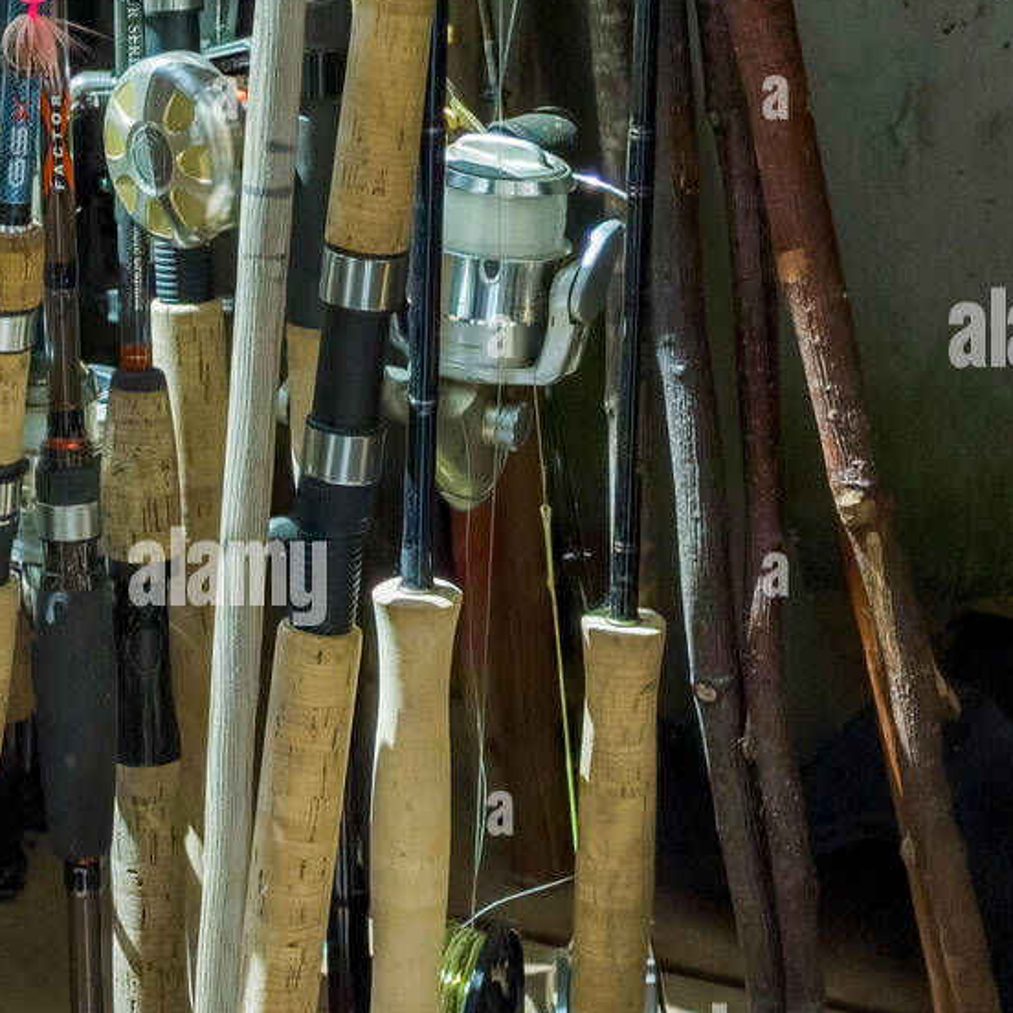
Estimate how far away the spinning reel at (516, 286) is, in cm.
202.7
